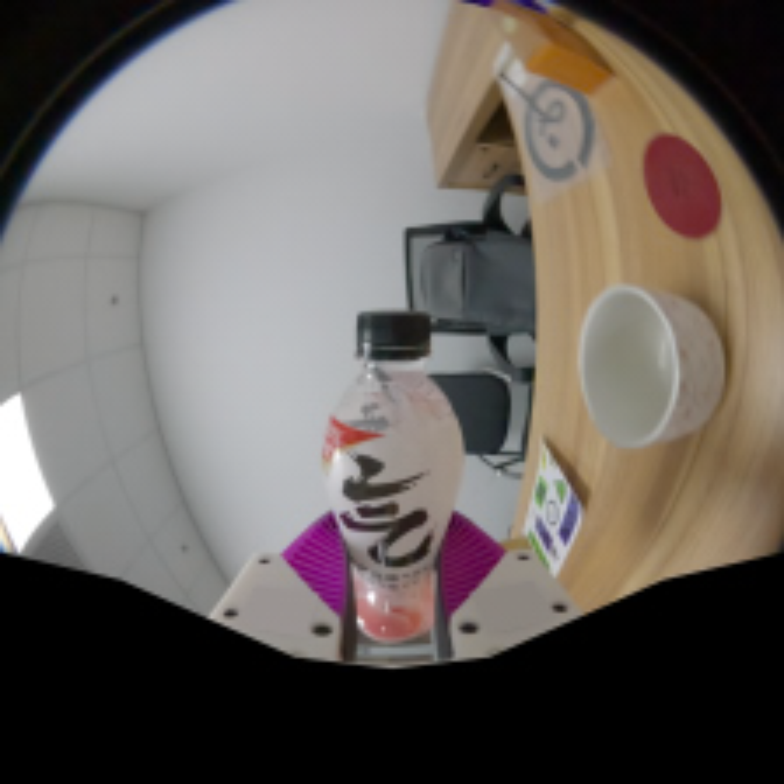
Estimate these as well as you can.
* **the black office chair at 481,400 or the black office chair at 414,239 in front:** black office chair at 414,239
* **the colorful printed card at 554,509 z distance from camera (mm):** 363
